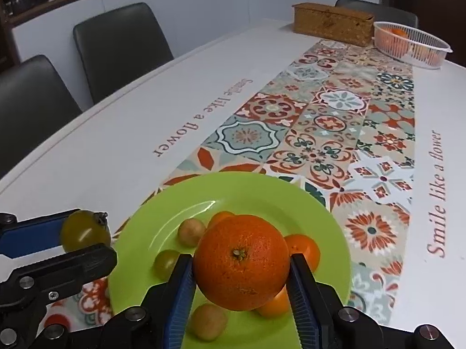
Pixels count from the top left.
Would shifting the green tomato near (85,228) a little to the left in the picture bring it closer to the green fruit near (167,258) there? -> No.
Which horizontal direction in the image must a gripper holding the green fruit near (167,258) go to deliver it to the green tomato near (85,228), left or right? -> Left.
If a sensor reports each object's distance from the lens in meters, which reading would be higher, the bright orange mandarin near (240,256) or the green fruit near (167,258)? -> The green fruit.
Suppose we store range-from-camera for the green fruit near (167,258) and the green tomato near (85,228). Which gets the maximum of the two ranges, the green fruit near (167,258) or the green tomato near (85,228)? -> The green fruit.
